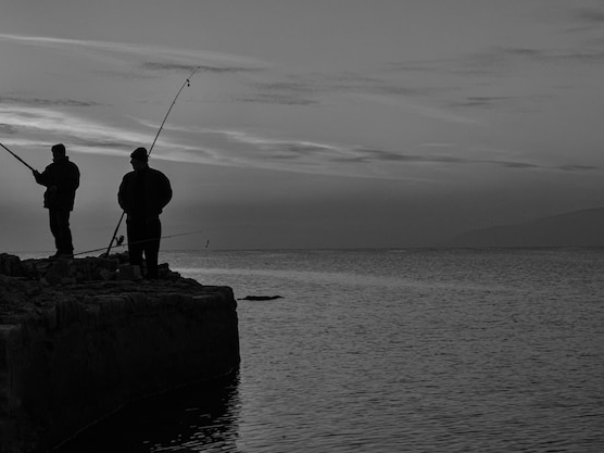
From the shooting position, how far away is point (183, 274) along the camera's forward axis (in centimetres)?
7480

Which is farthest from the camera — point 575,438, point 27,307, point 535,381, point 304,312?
point 304,312

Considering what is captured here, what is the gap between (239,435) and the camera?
31.6 feet

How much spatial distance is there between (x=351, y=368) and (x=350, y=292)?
95.3 ft

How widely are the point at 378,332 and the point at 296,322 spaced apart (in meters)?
3.51

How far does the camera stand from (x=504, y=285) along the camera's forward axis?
52354 millimetres

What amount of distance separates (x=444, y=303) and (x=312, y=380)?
22.0m

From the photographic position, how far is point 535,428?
10.1 metres

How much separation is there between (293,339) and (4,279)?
37.8 ft

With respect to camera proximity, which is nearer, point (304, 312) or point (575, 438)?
point (575, 438)

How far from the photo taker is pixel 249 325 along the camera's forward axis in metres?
23.8

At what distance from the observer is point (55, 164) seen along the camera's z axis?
14.8 metres

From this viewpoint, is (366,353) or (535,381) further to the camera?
(366,353)

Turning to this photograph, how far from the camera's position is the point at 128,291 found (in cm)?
1131

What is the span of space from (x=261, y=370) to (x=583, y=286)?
39481 millimetres

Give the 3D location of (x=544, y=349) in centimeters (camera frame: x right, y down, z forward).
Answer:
(488, 247, 1873)

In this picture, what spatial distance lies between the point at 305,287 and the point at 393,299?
41.7 feet

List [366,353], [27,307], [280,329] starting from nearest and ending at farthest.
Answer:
[27,307] < [366,353] < [280,329]

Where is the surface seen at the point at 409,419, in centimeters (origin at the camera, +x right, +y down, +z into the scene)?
(121, 218, 1051)

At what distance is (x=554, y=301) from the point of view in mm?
36798

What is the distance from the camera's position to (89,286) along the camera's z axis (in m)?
11.8

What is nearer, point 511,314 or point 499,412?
point 499,412

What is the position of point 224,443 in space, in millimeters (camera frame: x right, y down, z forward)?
(-765, 2141, 9191)
